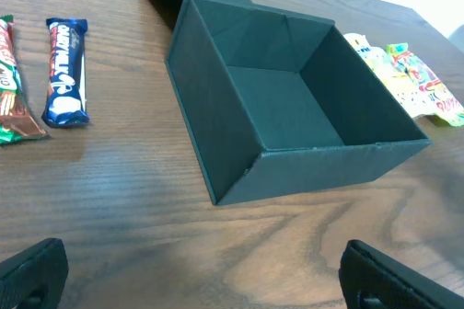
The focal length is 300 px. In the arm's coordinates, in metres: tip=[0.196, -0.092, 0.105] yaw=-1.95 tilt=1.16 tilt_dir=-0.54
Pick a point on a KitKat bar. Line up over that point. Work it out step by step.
KitKat bar: at (16, 127)
Spot straight below the gripper: below the picture
Gap right in the picture: about -0.101 m
Gap up in the picture: about 0.107 m
Picture right, in the arm's axes = (cos(yaw), sin(yaw)) = (cos(-1.95), sin(-1.95)) = (-0.370, -0.929)
Picture up, in the arm's axes = (-sin(yaw), cos(yaw)) = (0.929, -0.370)
Move = gap right * picture right + gap up * picture up = -0.101 * (-0.370, -0.929) + 0.107 * (0.929, -0.370) = (0.137, 0.054) m
Target = tip + move = (0.196, -0.092) + (0.137, 0.054) = (0.333, -0.038) m
Distance to move = sqrt(0.137^2 + 0.054^2) = 0.147 m
Lined up before moving (within 0.02 m)? 0.147 >= 0.02, so no
